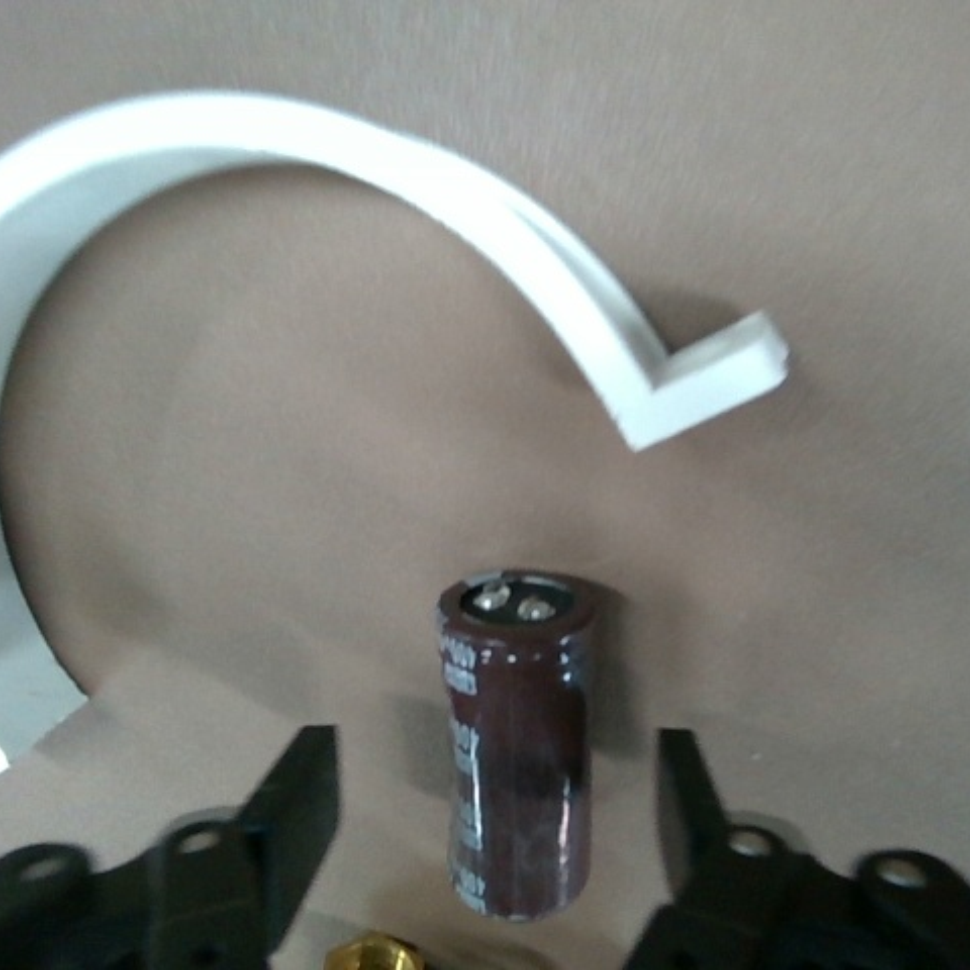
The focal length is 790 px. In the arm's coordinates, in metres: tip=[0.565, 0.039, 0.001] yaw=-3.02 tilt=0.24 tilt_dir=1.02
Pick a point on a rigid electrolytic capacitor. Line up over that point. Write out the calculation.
Rigid electrolytic capacitor: pixel (518, 744)
Going straight down, the gripper lands at: (494, 789)
Error right in the image ≈ 0.009 m
Error up in the image ≈ 0.024 m
Image right, in the arm's axes = (cos(yaw), sin(yaw)) = (cos(-3.02), sin(-3.02)) = (-0.993, -0.121)
Image up, in the arm's axes = (-sin(yaw), cos(yaw)) = (0.121, -0.993)
Move = error right × image right + error up × image up = 0.009 × (-0.993, -0.121) + 0.024 × (0.121, -0.993) = (-0.006, -0.025) m
New position = tip + move = (0.565, 0.039) + (-0.006, -0.025) = (0.559, 0.014) m
Length of the move = √((-0.006)² + (-0.025)²) = 0.026 m
Lined up already (within 0.02 m)? 0.026 ≥ 0.02, so no
